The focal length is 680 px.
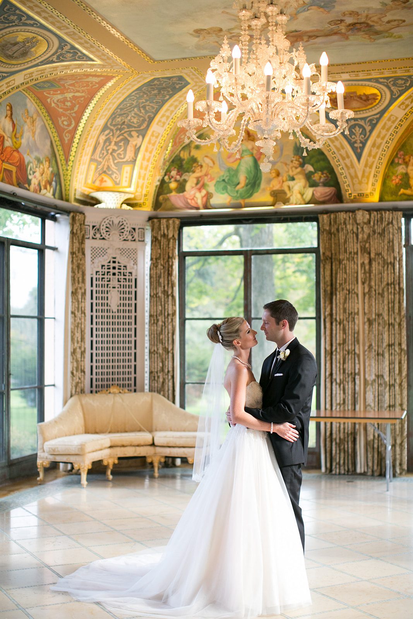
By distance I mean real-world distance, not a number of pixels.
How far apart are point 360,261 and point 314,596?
5.60 m

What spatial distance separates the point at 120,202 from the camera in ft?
32.3

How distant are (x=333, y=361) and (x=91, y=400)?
3.37 m

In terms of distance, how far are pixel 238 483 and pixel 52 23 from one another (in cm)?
468

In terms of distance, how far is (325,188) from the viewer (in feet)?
31.6

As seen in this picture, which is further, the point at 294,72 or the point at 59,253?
the point at 59,253

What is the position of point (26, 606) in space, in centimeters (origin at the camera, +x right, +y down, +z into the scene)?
(-117, 192, 440)

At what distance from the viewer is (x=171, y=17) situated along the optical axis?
21.3ft

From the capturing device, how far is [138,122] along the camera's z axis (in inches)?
368

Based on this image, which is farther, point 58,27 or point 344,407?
point 344,407

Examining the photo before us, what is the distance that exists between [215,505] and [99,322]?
5.54 metres

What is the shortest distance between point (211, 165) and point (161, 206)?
0.94m

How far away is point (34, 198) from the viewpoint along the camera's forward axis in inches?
346

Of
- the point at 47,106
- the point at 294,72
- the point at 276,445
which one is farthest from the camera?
the point at 47,106

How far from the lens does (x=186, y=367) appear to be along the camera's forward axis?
33.3 feet

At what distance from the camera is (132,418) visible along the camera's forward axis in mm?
9344

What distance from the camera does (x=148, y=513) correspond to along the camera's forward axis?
704 centimetres

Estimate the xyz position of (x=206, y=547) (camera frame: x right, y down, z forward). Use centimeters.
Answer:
(0, 152, 435)

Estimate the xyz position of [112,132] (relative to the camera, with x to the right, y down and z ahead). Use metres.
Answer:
(-1.30, -2.44, 9.37)

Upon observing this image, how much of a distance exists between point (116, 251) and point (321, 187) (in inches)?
120

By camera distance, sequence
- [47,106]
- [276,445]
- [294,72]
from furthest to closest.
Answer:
[47,106] > [294,72] > [276,445]

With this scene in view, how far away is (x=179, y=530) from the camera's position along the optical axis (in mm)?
4656

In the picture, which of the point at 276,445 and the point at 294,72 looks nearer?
the point at 276,445
